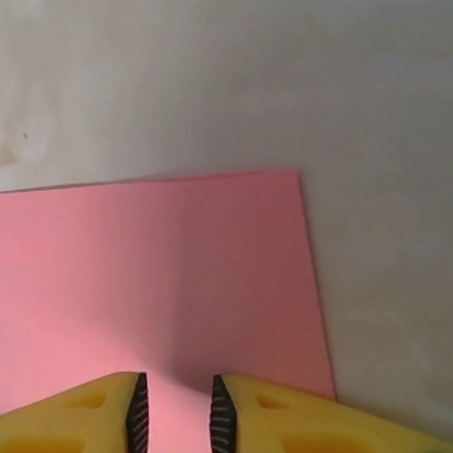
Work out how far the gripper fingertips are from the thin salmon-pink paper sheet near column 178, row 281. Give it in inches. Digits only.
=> 0.8
